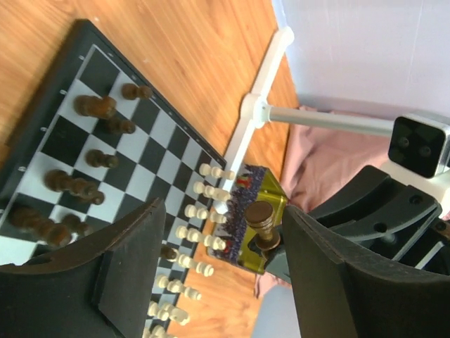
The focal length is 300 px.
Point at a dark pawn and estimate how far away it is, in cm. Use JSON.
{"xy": [132, 91], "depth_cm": 27.1}
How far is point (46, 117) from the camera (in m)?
0.22
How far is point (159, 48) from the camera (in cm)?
32.7
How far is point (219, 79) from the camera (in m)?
0.44
